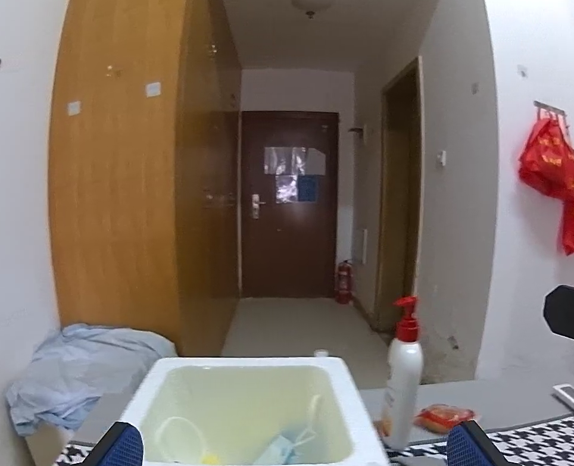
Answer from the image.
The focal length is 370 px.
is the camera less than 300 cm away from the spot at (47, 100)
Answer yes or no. yes
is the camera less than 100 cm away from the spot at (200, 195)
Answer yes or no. no
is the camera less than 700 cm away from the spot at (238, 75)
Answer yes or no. yes
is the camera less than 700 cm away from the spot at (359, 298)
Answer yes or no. yes
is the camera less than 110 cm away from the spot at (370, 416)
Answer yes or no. yes
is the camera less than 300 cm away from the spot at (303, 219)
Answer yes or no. no
